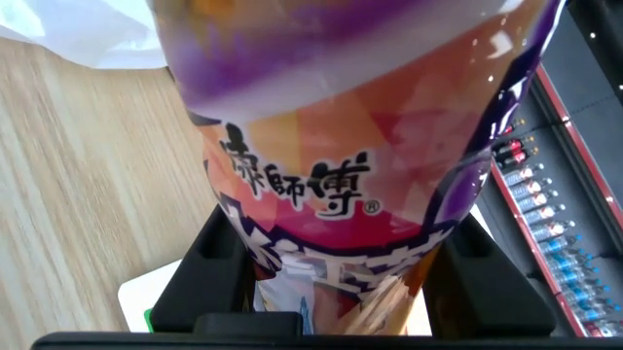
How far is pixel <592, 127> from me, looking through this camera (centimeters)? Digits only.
158.8
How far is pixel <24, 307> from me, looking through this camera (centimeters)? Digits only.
10.6
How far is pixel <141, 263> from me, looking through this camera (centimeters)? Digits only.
14.7
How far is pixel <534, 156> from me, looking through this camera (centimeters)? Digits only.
171.1
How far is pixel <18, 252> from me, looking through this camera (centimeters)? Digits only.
11.1
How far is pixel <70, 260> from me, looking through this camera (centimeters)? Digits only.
12.3
